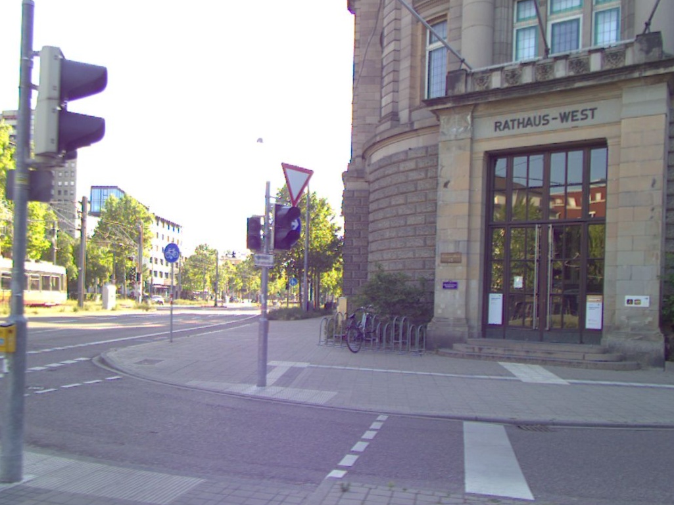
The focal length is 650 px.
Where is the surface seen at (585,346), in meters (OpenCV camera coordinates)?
(6.00, 2.24, 16.59)

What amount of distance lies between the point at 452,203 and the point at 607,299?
4641 millimetres

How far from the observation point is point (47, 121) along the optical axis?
14.6ft

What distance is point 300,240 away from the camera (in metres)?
64.2

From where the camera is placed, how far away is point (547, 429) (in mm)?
8132

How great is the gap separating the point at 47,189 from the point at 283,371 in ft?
26.5

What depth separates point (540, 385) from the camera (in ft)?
39.9

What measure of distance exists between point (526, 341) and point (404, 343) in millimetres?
3397

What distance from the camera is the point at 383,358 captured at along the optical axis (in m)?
15.6

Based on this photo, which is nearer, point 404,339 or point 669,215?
point 669,215

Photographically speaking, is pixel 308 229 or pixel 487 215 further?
pixel 308 229

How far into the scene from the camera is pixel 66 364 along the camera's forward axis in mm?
11908

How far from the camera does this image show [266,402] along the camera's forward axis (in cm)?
904

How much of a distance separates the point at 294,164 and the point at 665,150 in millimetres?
10520

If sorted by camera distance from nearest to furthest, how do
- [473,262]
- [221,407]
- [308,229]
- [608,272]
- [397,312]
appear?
1. [221,407]
2. [608,272]
3. [473,262]
4. [397,312]
5. [308,229]

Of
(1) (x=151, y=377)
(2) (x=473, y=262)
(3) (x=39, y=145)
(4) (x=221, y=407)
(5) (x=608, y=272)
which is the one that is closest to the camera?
(3) (x=39, y=145)

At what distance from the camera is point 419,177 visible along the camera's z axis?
21.1 m

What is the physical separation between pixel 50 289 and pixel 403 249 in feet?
120

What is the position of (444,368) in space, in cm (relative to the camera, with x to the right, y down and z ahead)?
(225, 241, 1410)

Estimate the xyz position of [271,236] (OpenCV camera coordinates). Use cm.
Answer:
(-114, -27, 1116)

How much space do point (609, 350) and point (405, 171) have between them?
836cm

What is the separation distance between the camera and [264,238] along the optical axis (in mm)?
11212

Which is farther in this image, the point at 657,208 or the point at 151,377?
the point at 657,208
